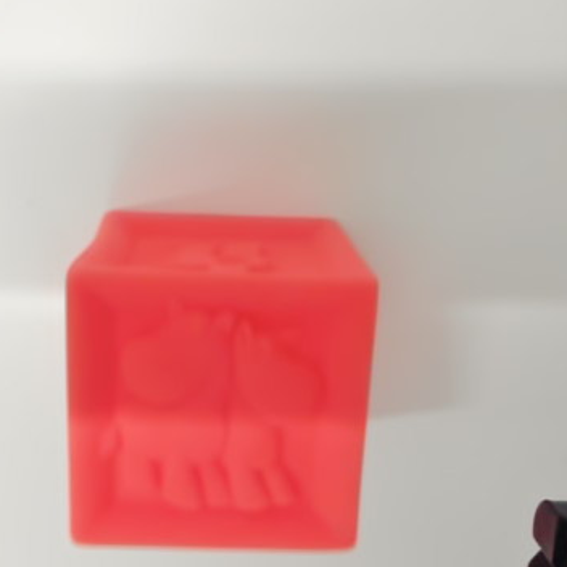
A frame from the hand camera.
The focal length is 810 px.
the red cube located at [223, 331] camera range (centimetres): 14.3
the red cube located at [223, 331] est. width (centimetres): 5.3
